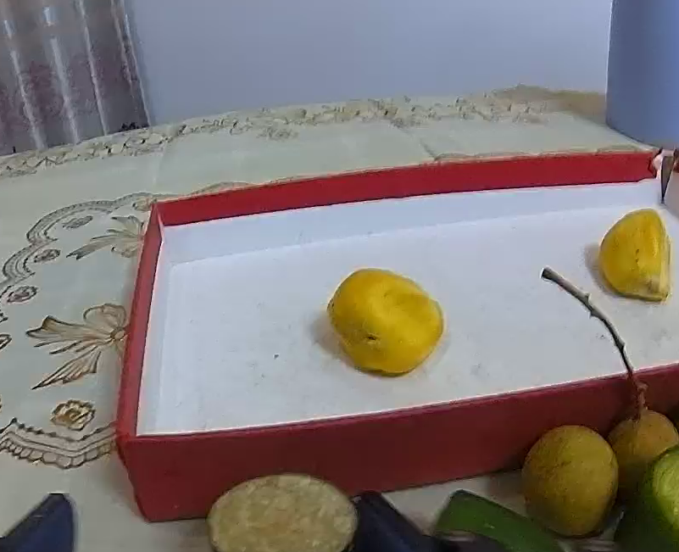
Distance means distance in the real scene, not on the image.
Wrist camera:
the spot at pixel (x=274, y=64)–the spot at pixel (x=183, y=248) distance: 1.049m
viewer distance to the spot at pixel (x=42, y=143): 1.147m
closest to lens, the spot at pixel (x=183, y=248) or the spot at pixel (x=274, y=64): the spot at pixel (x=183, y=248)
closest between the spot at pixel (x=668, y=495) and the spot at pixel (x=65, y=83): the spot at pixel (x=668, y=495)
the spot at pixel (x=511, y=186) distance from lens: 0.355m
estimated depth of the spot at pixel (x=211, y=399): 0.225m
